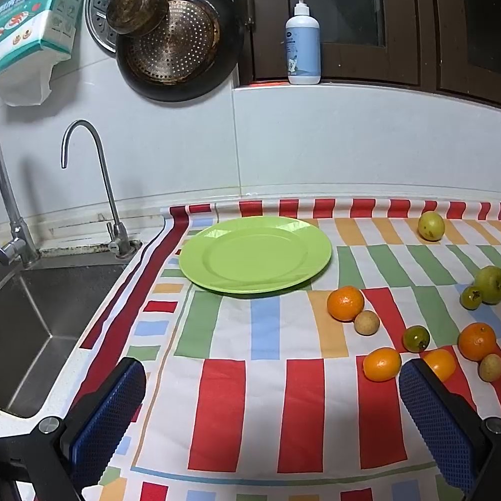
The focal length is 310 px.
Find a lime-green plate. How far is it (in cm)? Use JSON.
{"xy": [255, 255], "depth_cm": 46.0}
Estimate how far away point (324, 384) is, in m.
0.265
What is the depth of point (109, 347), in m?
0.311
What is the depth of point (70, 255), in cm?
54.7
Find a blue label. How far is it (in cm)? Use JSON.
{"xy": [302, 40], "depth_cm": 41.5}
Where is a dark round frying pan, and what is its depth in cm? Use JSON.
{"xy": [176, 62], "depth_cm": 39.5}
